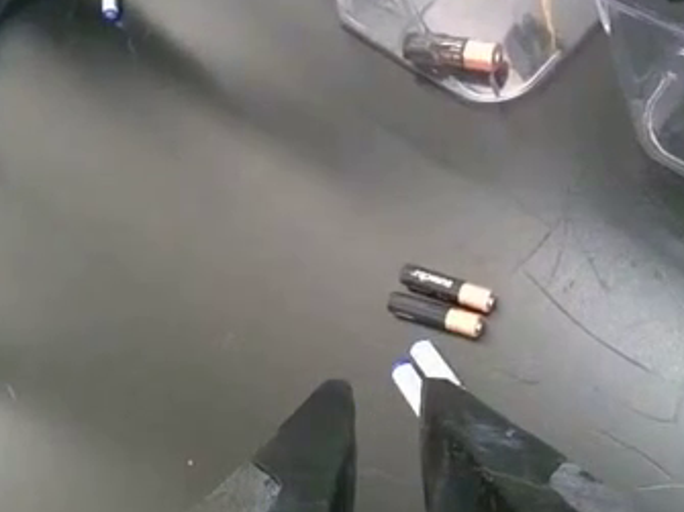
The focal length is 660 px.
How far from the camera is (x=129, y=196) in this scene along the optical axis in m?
0.421

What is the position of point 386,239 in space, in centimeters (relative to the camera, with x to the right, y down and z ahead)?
(2.2, -0.8, 33.3)

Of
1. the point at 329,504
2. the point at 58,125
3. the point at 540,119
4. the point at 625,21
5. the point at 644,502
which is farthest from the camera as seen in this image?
the point at 58,125

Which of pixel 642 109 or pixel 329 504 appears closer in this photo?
pixel 329 504

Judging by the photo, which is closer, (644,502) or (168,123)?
(644,502)

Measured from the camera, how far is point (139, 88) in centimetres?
45.8

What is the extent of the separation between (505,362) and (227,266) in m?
0.162

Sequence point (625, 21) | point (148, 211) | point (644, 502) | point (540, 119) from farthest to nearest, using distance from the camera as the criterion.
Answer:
point (148, 211) → point (540, 119) → point (644, 502) → point (625, 21)

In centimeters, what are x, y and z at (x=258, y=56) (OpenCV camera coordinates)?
(-5.3, -12.4, 41.9)

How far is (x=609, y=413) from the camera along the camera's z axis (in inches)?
10.30

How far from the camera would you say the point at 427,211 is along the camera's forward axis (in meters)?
0.329

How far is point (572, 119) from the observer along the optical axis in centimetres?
31.6

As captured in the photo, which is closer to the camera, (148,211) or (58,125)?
(148,211)

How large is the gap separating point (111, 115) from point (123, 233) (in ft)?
0.325

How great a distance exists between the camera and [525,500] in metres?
0.065

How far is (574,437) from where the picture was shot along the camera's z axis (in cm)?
26.4

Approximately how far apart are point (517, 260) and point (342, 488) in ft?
0.793

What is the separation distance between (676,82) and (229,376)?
23.6 centimetres

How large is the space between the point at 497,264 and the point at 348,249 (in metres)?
0.076

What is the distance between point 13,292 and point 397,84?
11.21 inches

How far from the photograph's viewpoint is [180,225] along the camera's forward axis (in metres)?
0.393

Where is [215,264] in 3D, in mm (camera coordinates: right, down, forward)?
(-71, 5, 371)

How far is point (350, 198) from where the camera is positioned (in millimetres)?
350
